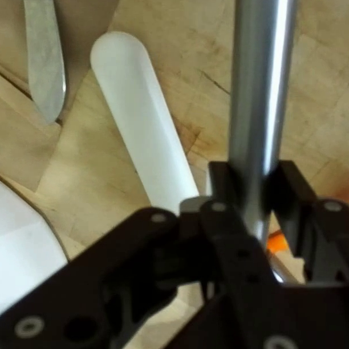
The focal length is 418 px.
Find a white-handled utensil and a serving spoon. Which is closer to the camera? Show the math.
White-handled utensil: pixel (145, 120), depth ≈ 21.1 cm
Serving spoon: pixel (262, 75), depth ≈ 13.8 cm
Compare the depths: 13.8 < 21.1
Closer: serving spoon
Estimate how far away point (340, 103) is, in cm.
18.8
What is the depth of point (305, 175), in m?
0.215
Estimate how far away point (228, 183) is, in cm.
14.7
